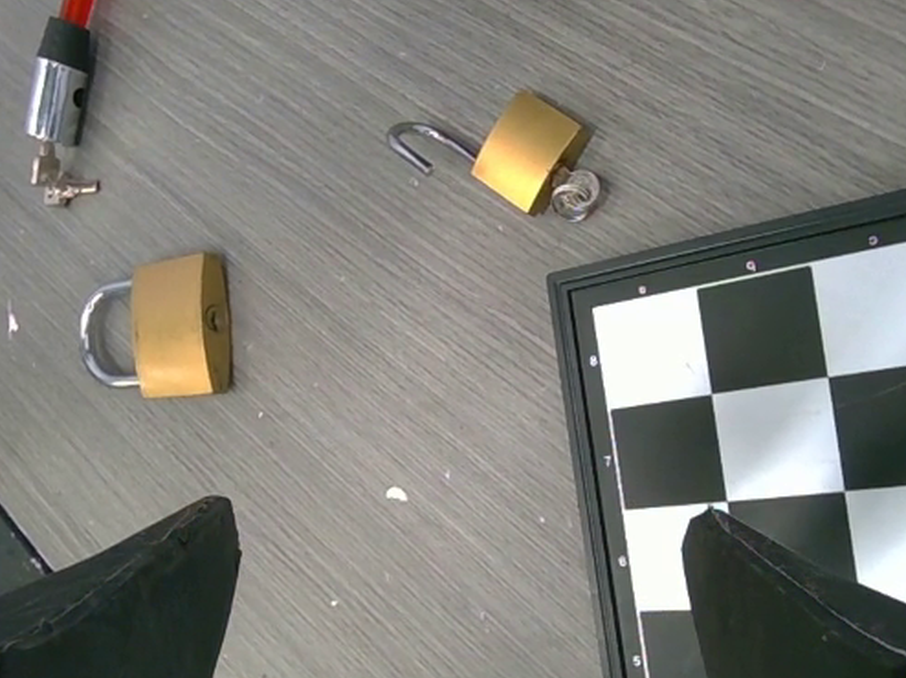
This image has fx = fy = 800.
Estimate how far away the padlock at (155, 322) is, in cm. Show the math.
Physical size ≈ 6.5 cm
Edges: (155, 262), (155, 396)
Apparent size = 396 − 262 = 134 px
Depth = focal length × physical size / apparent size = 800 × 6.5 / 134 = 38.8 cm
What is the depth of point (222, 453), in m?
0.391
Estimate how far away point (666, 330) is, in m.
0.265
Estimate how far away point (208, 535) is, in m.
0.133
